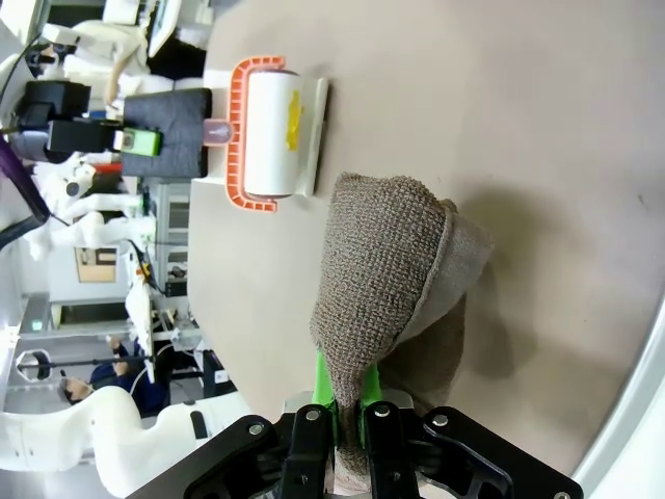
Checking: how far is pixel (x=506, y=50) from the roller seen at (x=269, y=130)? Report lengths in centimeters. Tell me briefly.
~19.4 cm
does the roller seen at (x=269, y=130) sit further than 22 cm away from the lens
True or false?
true
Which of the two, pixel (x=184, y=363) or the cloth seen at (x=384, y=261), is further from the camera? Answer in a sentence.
Pixel (x=184, y=363) is more distant.
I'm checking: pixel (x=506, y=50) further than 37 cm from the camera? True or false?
false
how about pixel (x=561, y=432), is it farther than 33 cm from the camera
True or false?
false
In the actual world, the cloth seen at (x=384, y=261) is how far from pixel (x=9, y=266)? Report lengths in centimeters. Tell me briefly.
Looks like 520.4 cm.
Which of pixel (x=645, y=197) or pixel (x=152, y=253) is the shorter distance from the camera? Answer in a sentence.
It looks like pixel (x=645, y=197) is nearer.
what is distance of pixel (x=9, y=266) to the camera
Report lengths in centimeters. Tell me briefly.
Close to 346.1 cm.
